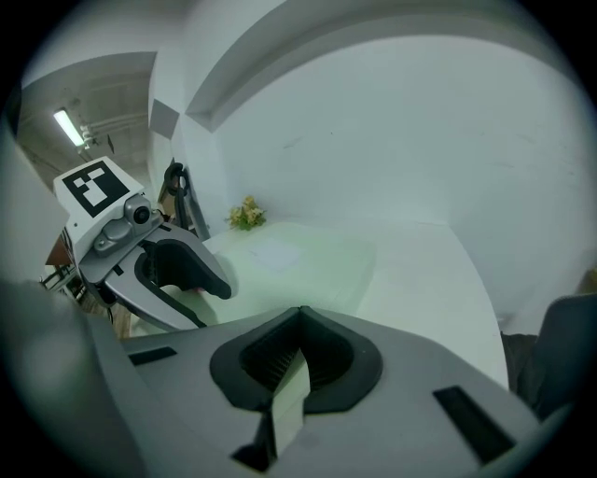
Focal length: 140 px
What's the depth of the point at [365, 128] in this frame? Depth: 315mm.
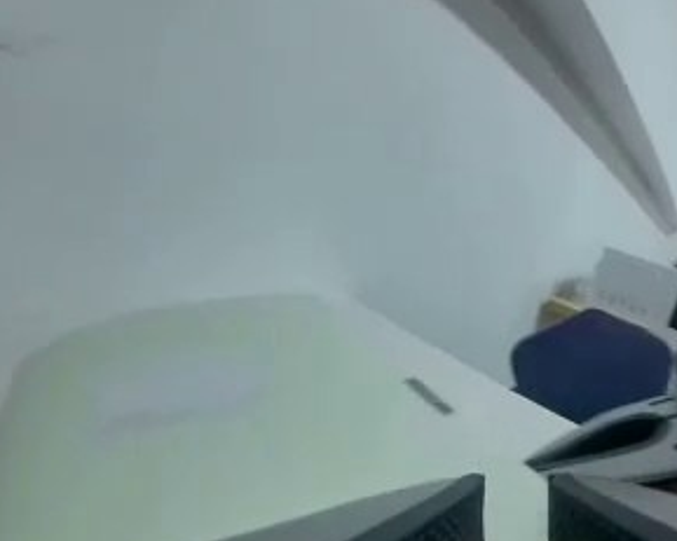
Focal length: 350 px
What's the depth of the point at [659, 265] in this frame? Depth: 834mm.
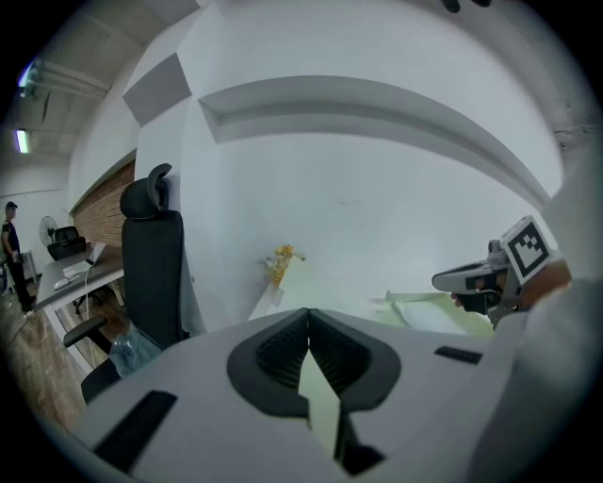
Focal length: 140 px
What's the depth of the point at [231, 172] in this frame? Depth: 544mm.
